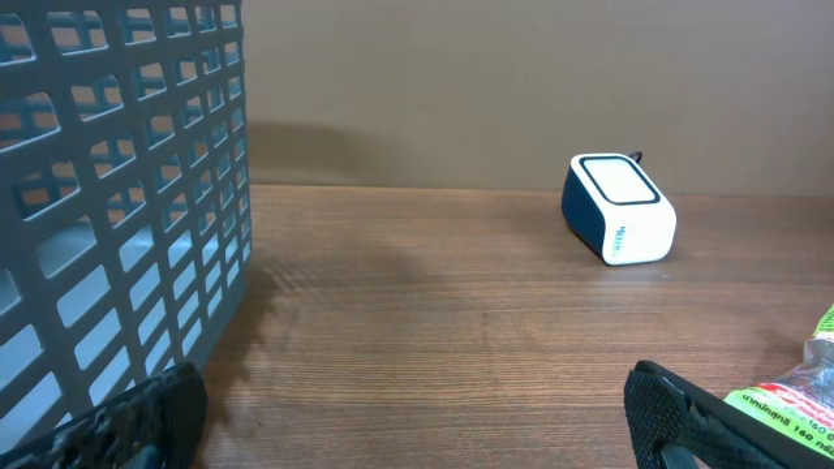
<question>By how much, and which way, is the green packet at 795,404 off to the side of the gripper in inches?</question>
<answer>Measured sideways from the fingers, the position of the green packet at 795,404 is 10.0 inches right.</answer>
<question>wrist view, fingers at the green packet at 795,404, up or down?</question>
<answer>To point right at the green packet at 795,404, the image-frame shift for the gripper is down.</answer>
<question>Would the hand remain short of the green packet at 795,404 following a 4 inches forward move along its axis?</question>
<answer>Yes.</answer>
